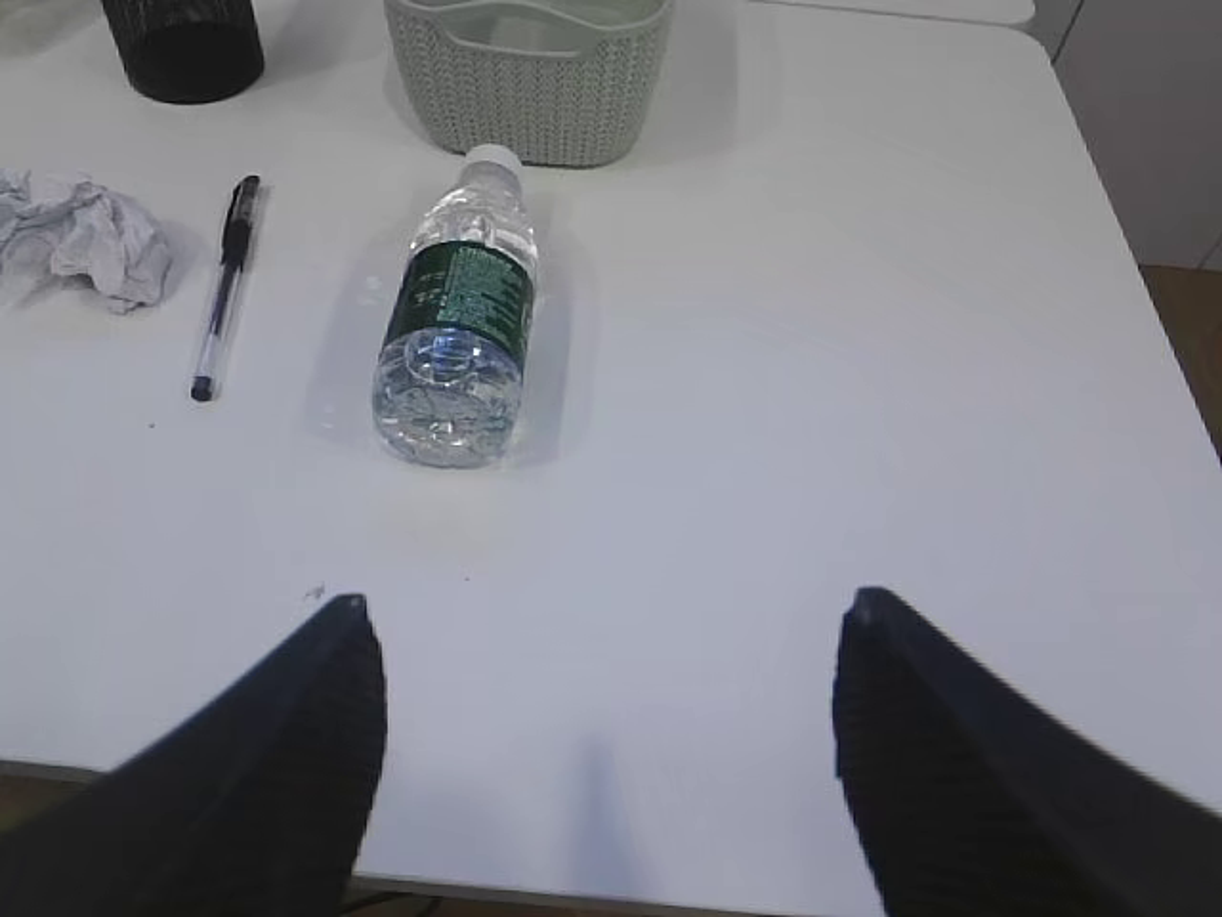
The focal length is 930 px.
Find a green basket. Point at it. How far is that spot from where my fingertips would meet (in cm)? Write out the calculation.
Where the fingertips would meet: pixel (605, 619), depth ≈ 12.1 cm
Green basket: pixel (527, 73), depth ≈ 47.9 cm
Forward = object depth − fingertip depth = 47.9 − 12.1 = 35.8 cm
Right of the fingertips ≈ -4.3 cm
Down from the fingertips ≈ -20.3 cm
Distance = √(forward² + right² + down²) = √(35.8² + (-4.3)² + (-20.3)²) = 41.4 cm
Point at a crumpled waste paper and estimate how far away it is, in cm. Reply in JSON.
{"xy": [81, 235], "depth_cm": 42.9}
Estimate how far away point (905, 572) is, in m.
0.384
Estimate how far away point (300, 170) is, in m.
0.520
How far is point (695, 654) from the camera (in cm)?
35.6
